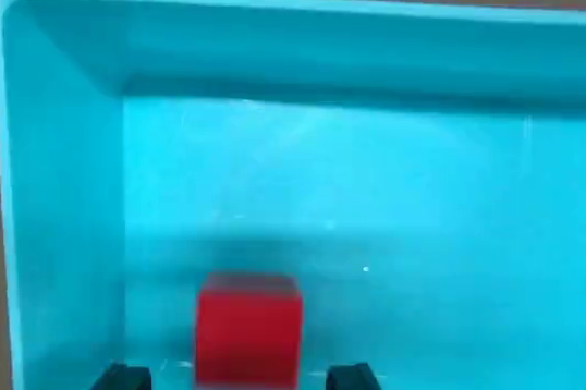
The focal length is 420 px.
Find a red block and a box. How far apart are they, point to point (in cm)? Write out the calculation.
Red block: pixel (248, 333), depth ≈ 21.5 cm
Box: pixel (58, 171), depth ≈ 18.7 cm
Difference across the image ≈ 11.5 cm
Depth difference = 21.5 - 18.7 = 2.8 cm
Total distance = √(difference across the image² + depth difference²) = √(11.5² + 2.8²) = 11.8 cm
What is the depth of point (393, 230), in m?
0.253
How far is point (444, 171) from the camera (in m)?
0.246
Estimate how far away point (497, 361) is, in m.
0.267
